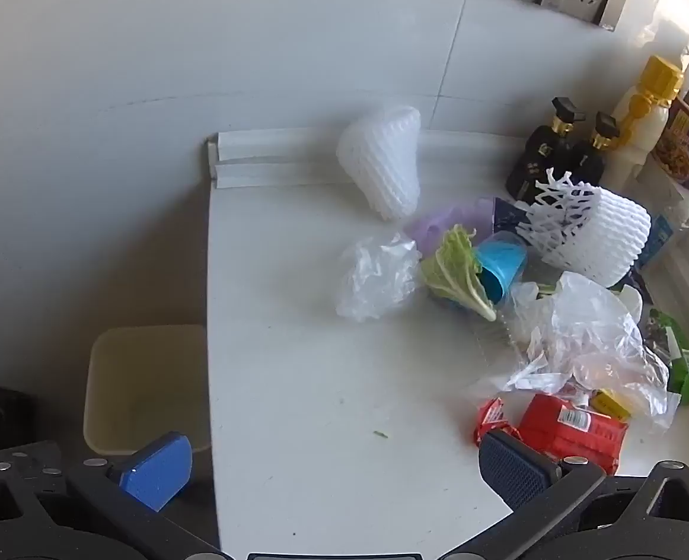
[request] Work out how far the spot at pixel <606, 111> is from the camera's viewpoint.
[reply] 50.9cm.
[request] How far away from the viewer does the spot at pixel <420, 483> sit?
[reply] 31.7cm.
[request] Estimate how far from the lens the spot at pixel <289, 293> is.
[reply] 41.5cm.
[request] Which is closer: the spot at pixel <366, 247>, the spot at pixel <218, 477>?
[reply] The spot at pixel <218, 477>.
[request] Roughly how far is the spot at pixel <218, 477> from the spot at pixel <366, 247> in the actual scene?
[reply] 23.1cm.
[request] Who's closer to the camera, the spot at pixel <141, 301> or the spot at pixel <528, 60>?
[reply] The spot at pixel <528, 60>.
